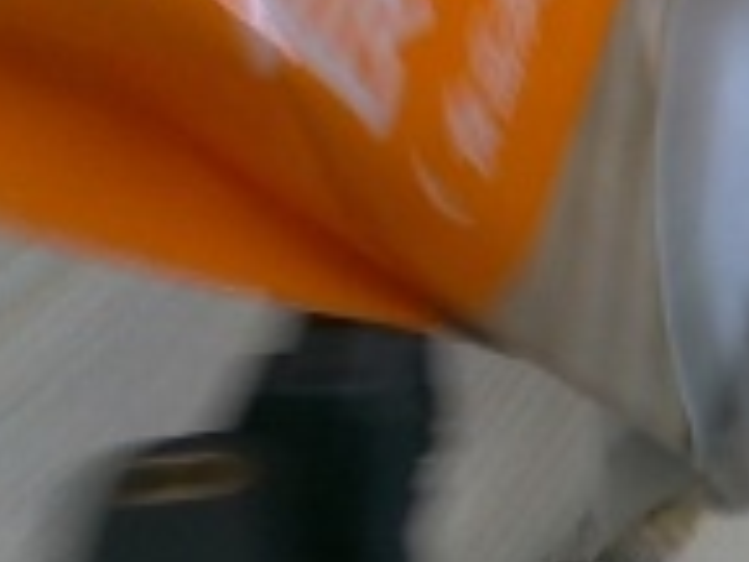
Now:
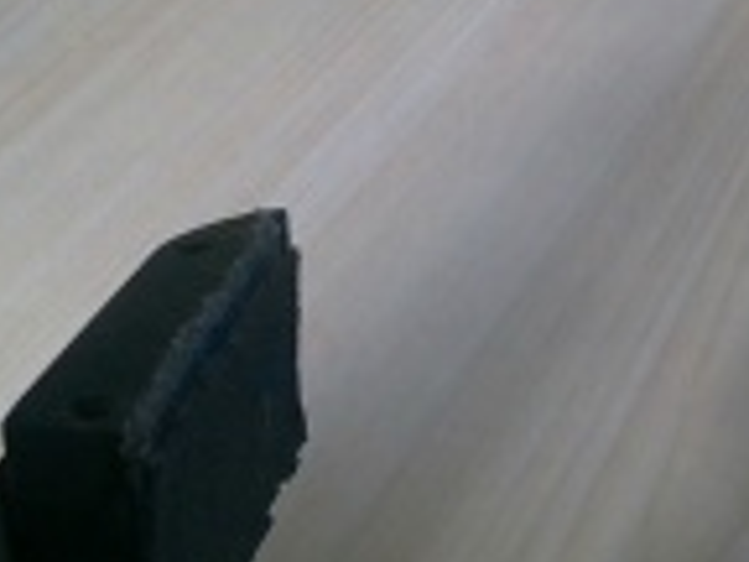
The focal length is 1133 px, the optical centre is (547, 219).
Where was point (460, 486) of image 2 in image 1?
out of view
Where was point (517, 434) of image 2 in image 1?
out of view
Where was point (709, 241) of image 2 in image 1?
out of view
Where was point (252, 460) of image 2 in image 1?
on the gripper
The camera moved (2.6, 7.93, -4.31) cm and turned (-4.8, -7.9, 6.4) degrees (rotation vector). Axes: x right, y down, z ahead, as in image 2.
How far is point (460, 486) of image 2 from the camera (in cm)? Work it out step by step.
Match in image 1: out of view, so can't triangulate
Depth ≈ 14.7 cm
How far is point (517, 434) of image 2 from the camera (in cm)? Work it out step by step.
Match in image 1: out of view, so can't triangulate
Depth ≈ 15.2 cm
